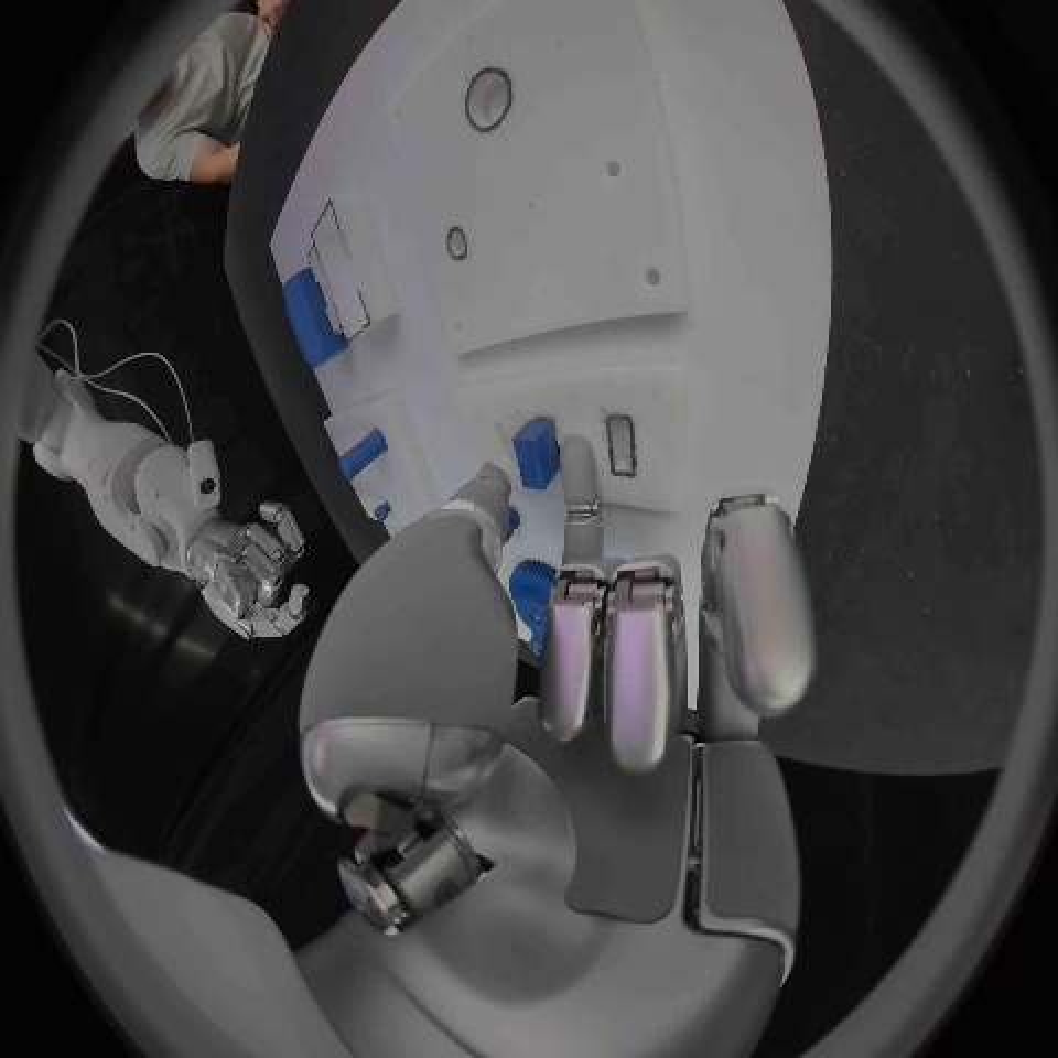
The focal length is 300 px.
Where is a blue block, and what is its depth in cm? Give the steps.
Position in the image: (536, 457)
Opposite edges: (515, 458), (559, 450)
Size in pixels = √((559 − 515)² + (458 − 450)²) = 45 px
Physical size ≈ 1.9 cm
Distance from the camera = focal length × physical size / size in pixels = 300 × 1.9 / 45 = 12.7 cm
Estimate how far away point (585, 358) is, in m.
0.109
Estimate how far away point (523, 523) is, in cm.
17.4
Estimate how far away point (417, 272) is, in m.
0.119
